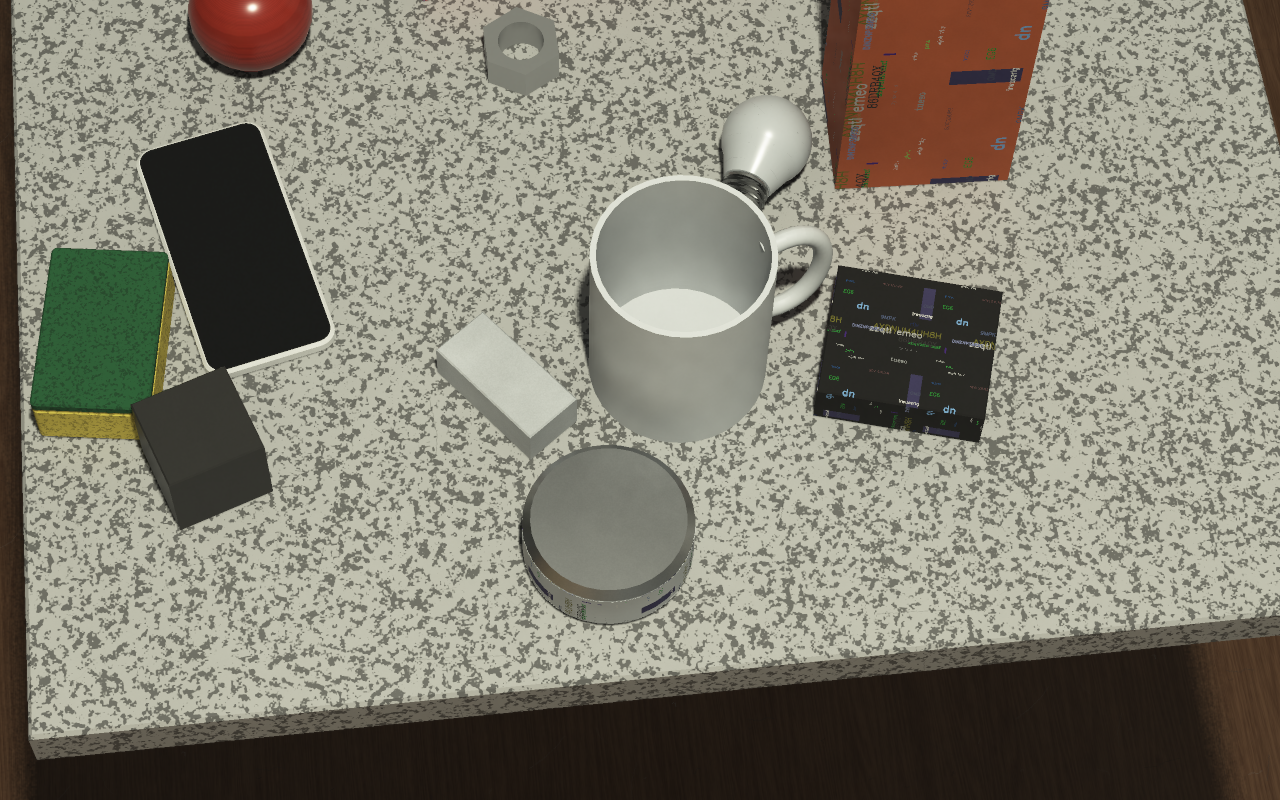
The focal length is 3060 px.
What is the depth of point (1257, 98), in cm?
166.1
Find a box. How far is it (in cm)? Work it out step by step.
Pixel: (506, 385)
Edge pixels: (454, 336), (559, 434)
Apparent size = sqrt((559 - 454)^2 + (434 - 336)^2) = 144 px
Real size: about 7.4 cm
Distance from the camera = focal length * real size / apparent size = 3060 * 7.4 / 144 = 157.2 cm
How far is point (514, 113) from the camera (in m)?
1.647
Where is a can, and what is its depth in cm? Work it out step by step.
Pixel: (608, 534)
Edge pixels: (609, 445), (609, 623)
Apparent size = 623 - 445 = 178 px
Real size: about 8.8 cm
Distance from the camera = focal length * real size / apparent size = 3060 * 8.8 / 178 = 151.3 cm
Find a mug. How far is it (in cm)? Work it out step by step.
Pixel: (688, 284)
Edge pixels: (624, 425), (740, 192)
Apparent size = sqrt((740 - 624)^2 + (425 - 192)^2) = 260 px
Real size: about 13.7 cm
Distance from the camera = focal length * real size / apparent size = 3060 * 13.7 / 260 = 161.2 cm
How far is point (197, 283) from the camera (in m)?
1.585
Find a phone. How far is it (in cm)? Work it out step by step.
Pixel: (235, 250)
Edge pixels: (172, 271), (298, 228)
Apparent size = sqrt((298 - 172)^2 + (271 - 228)^2) = 133 px
Real size: about 6.9 cm
Distance from the camera = focal length * real size / apparent size = 3060 * 6.9 / 133 = 158.8 cm
